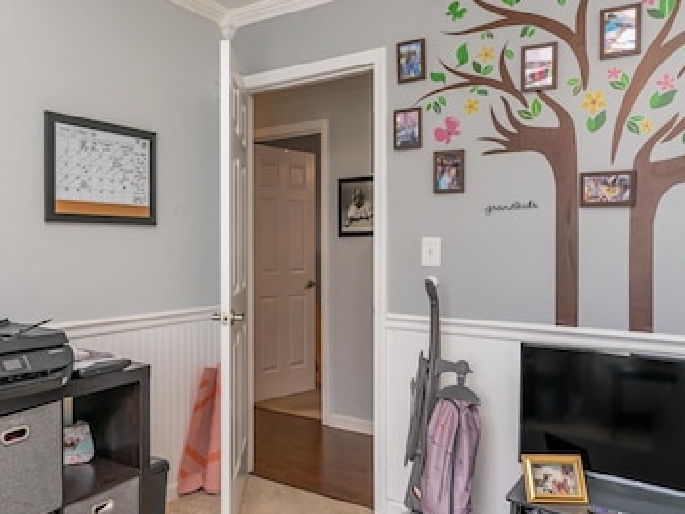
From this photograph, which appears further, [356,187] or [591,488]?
[356,187]

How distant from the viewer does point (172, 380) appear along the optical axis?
2911mm

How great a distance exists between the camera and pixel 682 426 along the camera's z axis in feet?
7.08

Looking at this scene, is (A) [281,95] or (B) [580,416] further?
(A) [281,95]

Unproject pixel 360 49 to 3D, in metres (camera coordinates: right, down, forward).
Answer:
(0.07, -0.98, 2.92)

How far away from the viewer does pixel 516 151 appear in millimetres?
2595

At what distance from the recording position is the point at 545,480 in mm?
2234

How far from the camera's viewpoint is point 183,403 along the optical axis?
117 inches

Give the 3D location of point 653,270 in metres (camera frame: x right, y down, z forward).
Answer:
(1.09, 0.05, 2.40)

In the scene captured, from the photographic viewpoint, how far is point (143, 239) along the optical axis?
273cm

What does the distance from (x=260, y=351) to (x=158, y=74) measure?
2552 millimetres

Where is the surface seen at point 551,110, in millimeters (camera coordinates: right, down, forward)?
(791, -571, 2538)

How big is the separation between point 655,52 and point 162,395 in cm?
247

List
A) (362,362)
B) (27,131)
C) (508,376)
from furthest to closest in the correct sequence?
(362,362) → (508,376) → (27,131)

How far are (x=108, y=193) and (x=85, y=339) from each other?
647 millimetres

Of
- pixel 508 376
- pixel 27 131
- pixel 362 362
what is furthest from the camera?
pixel 362 362

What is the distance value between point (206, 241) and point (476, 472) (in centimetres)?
168

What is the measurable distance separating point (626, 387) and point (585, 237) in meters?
0.58

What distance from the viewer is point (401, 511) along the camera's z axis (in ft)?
9.38

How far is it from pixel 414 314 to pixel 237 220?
0.90 meters

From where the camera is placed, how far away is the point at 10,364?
162cm

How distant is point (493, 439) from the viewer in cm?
264

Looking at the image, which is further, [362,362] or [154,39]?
[362,362]
